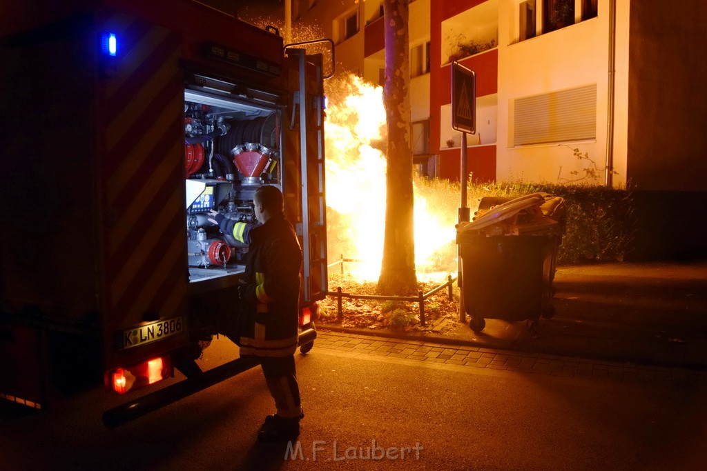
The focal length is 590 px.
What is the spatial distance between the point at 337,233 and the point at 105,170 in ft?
33.8

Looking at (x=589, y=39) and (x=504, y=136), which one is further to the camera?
(x=504, y=136)

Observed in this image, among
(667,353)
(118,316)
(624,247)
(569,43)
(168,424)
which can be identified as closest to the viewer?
(118,316)

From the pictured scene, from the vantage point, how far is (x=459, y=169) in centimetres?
2005

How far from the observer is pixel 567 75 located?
15.5 metres

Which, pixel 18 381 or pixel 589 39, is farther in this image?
pixel 589 39

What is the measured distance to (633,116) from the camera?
14.1m

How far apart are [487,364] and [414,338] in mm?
1186

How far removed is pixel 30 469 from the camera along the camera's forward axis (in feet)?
12.0

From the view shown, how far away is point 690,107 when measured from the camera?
50.3 feet

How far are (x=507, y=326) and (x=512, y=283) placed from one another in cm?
82

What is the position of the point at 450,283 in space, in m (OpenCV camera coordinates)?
(1.41, 0.69, 8.59)

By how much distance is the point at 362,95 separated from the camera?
63.8 feet

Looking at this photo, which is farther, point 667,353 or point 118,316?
point 667,353

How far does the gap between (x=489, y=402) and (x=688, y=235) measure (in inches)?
489

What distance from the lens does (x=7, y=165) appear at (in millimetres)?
3889

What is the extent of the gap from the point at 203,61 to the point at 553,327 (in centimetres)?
507

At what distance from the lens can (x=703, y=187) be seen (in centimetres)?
1573

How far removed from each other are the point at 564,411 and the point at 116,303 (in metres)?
3.36

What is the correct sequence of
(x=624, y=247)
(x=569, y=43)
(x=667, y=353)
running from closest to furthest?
(x=667, y=353), (x=624, y=247), (x=569, y=43)

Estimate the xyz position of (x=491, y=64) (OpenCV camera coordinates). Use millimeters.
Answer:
(4231, -5233, 18078)

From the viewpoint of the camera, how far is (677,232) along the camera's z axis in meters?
14.5

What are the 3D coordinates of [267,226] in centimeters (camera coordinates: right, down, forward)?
(-58, -6, 396)
